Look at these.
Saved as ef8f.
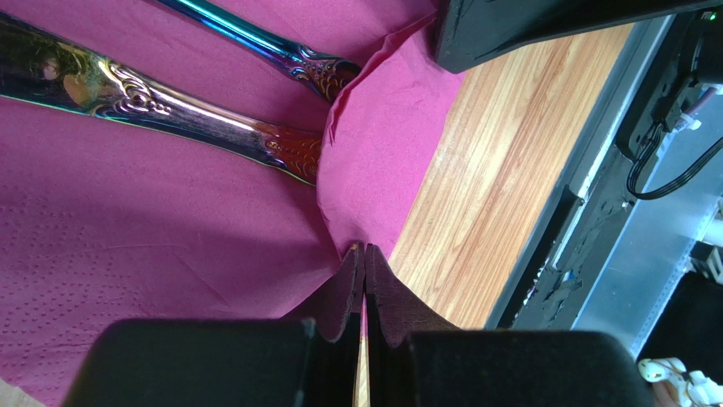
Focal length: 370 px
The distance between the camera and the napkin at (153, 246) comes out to 10 centimeters.
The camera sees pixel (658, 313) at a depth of 63 centimeters.
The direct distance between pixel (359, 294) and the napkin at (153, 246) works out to 6 centimeters.
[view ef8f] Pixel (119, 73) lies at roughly 8 centimeters from the camera.
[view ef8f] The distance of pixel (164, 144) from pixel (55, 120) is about 2 centimeters.
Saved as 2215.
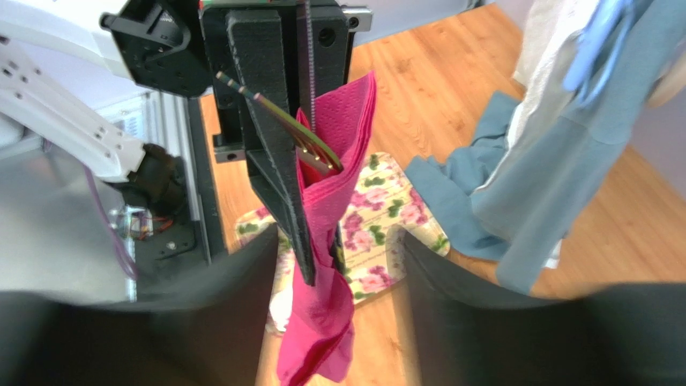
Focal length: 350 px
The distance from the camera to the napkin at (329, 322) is 18 centimeters.
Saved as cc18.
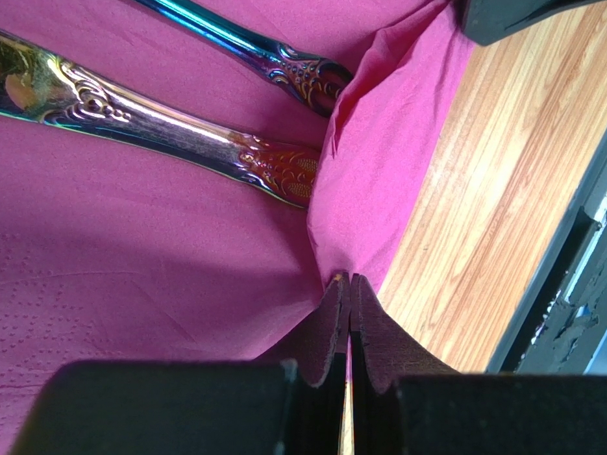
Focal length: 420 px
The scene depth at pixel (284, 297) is 14 centimeters.
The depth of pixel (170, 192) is 11 centimeters.
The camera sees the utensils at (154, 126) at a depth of 10 centimeters.
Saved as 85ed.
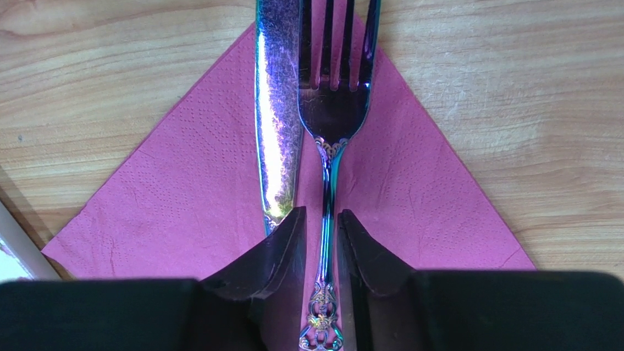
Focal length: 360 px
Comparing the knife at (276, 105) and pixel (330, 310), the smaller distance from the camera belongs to the knife at (276, 105).
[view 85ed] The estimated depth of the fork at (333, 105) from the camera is 13 centimeters.
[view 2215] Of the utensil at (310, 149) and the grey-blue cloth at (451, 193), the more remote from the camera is the grey-blue cloth.
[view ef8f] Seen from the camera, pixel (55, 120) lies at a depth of 8 centimeters.
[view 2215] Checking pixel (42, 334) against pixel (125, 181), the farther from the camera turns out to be pixel (125, 181).
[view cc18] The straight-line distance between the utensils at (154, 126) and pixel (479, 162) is 13 centimeters.
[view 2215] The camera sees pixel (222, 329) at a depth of 8 centimeters.
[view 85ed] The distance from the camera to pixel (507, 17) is 12 centimeters.
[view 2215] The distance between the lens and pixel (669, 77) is 19 centimeters.
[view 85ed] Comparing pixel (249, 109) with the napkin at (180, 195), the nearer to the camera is pixel (249, 109).
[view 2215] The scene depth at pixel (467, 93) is 68 centimeters.
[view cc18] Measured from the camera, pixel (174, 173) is 11 centimeters away.
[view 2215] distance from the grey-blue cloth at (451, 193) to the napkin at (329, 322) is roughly 39 centimeters
